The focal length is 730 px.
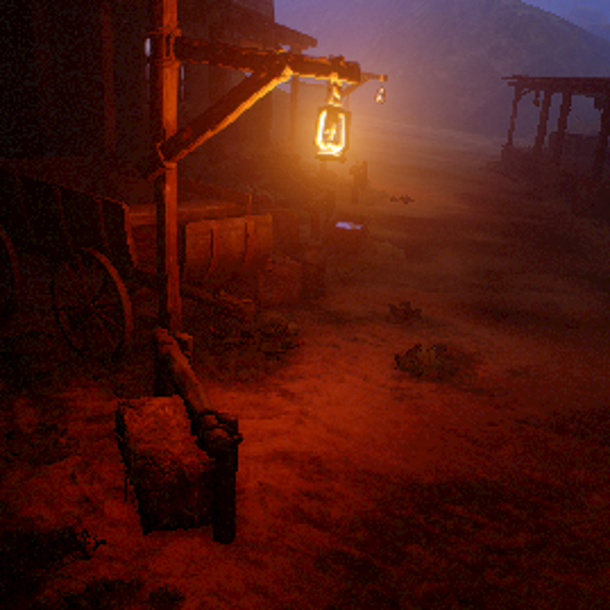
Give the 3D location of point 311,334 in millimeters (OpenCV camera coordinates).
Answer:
(137, 386, 8997)

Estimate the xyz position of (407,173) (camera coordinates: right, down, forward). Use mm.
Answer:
(3763, -4582, 25981)

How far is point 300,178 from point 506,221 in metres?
5.33

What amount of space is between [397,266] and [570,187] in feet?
41.2

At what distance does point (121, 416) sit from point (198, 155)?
36.7 feet

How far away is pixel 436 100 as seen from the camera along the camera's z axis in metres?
61.8

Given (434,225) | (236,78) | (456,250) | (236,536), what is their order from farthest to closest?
1. (236,78)
2. (434,225)
3. (456,250)
4. (236,536)

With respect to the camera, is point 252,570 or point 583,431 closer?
point 252,570

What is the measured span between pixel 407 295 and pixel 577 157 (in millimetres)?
21858

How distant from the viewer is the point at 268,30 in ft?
54.9

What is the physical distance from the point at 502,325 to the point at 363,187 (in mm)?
10454

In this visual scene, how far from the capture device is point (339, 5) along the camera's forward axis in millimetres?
82365

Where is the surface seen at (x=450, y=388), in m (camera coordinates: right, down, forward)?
(1.58, 0.91, 7.62)

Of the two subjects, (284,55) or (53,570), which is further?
(284,55)

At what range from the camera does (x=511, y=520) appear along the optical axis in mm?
5239

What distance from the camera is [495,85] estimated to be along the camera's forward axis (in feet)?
196

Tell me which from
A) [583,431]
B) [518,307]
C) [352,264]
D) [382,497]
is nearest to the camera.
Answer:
[382,497]

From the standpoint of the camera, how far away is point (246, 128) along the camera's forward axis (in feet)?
64.2

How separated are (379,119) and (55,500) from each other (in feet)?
182

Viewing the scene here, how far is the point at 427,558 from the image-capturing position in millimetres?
4760

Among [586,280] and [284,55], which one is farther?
[586,280]

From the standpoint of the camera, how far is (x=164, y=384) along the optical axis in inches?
268

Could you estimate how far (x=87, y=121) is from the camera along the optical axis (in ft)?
44.6
